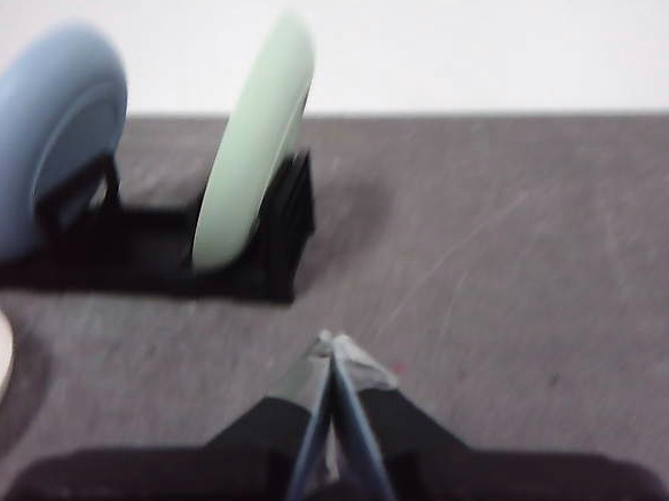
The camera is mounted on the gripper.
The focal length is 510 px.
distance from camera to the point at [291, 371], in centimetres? 10.6cm.
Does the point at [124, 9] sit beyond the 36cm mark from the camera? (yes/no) Yes.
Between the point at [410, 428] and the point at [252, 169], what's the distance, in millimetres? 237mm.
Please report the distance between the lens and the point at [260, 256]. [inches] 14.7in.
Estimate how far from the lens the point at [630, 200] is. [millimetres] 495mm.
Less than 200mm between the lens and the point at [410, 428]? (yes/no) Yes.
